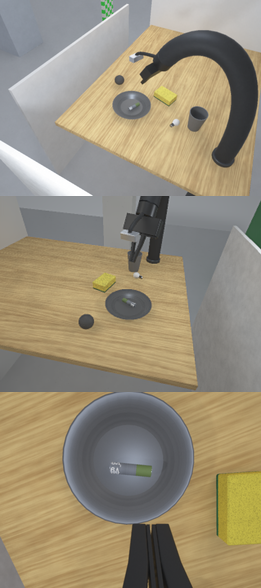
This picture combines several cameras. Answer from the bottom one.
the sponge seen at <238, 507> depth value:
10.1 inches
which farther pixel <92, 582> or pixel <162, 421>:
pixel <92, 582>
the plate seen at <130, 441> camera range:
11.2 inches
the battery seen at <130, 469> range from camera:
10.7 inches
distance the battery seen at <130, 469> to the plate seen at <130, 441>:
1.8 inches
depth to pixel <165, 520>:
12.0 inches
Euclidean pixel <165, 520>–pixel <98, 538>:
4.8 inches
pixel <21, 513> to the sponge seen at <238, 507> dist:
14.0 inches
